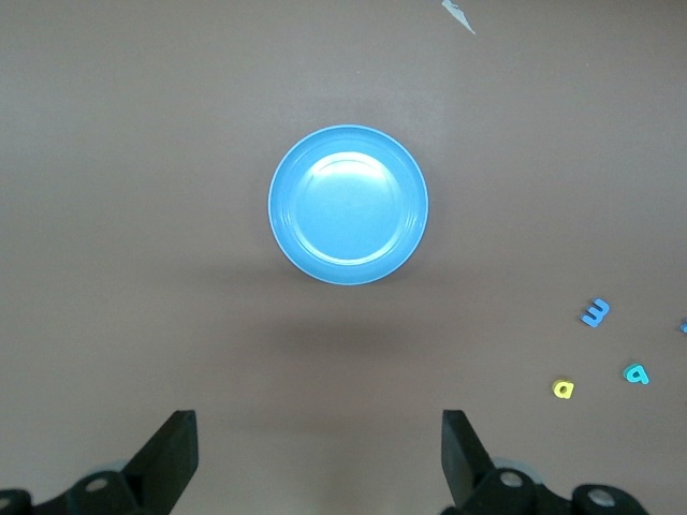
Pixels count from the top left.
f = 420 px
1. How wide is the blue plate at (347, 204) from the gripper's point of view? Reply in plain English.
Best guess: 0.197m.
